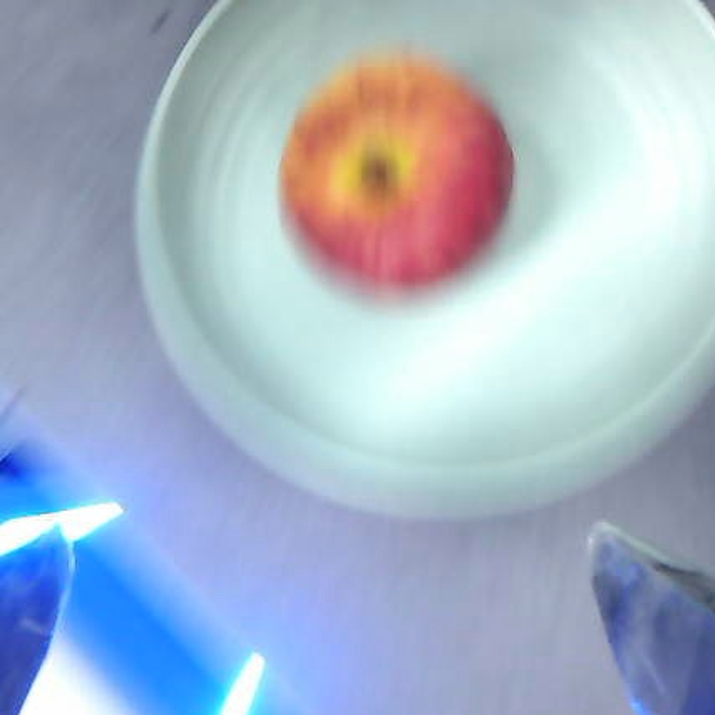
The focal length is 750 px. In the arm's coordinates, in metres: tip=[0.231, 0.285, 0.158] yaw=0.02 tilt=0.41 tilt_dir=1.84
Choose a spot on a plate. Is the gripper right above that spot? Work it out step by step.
Plate: pixel (491, 392)
Going straight down, the gripper lands at: (374, 480)
Offset right in the picture ≈ 0.041 m
Offset up in the picture ≈ 0.032 m
Picture right, in the arm's axes = (cos(yaw), sin(yaw)) = (cos(0.02), sin(0.02)) = (1.000, 0.020)
Picture up, in the arm's axes = (-sin(yaw), cos(yaw)) = (-0.020, 1.000)
Move = offset right * picture right + offset up * picture up = 0.041 * (1.000, 0.020) + 0.032 * (-0.020, 1.000) = (0.040, 0.033) m
New position = tip + move = (0.231, 0.285) + (0.040, 0.033) = (0.271, 0.318) m
Distance to move = sqrt(0.040^2 + 0.033^2) = 0.052 m
Lined up (within 0.02 m)? 0.052 >= 0.02, so no
